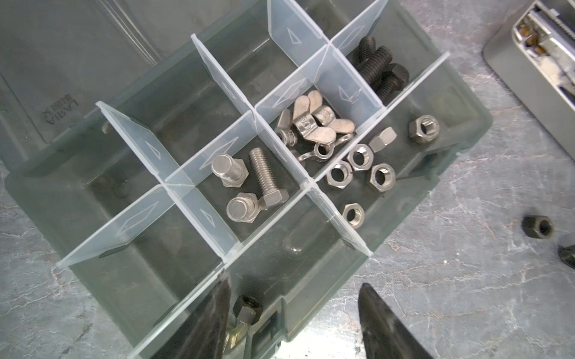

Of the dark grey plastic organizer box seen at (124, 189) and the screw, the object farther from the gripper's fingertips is the dark grey plastic organizer box.
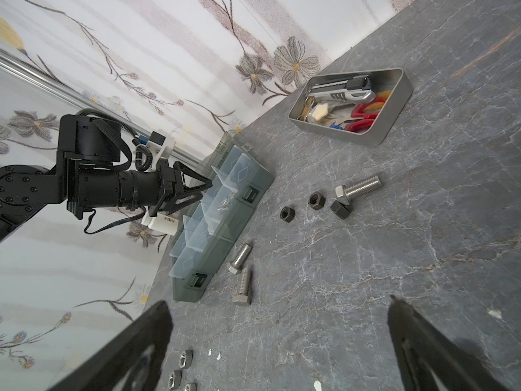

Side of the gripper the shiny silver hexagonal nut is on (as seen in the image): left
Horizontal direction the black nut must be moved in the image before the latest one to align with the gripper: right.
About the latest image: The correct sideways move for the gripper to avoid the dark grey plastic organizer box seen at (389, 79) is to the left.
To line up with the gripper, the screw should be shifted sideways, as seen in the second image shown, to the left.
